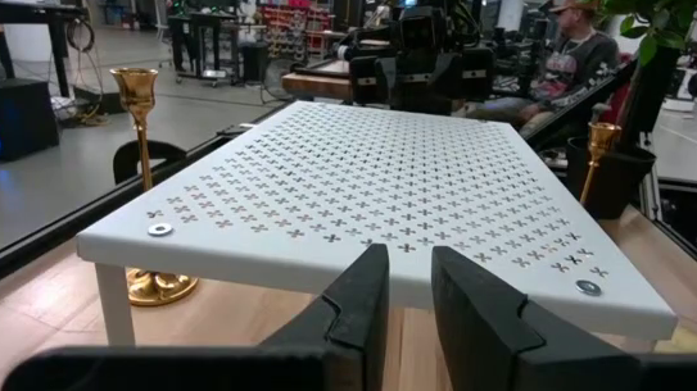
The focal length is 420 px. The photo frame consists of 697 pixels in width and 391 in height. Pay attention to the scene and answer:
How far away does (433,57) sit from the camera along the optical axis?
0.527 metres

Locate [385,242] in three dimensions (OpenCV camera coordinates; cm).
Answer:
(1.6, 2.0, 17.6)

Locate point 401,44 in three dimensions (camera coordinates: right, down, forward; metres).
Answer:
(0.068, -0.195, 0.533)

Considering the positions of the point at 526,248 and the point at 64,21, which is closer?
the point at 526,248

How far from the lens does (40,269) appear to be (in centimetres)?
40.8

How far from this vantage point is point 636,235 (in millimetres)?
529

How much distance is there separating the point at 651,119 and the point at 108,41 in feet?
20.454

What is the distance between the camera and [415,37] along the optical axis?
53.0cm

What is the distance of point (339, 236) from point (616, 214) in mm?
588

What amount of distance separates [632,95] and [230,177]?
69.0 cm

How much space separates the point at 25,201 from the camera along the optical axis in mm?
2498

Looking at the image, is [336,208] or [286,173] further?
[286,173]

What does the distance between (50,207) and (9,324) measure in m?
2.553

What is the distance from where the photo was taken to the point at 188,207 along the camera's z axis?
19.8 cm

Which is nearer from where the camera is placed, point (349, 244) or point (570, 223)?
point (349, 244)

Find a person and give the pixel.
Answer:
(579, 42)

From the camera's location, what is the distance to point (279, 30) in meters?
4.761

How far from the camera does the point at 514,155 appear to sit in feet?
1.025
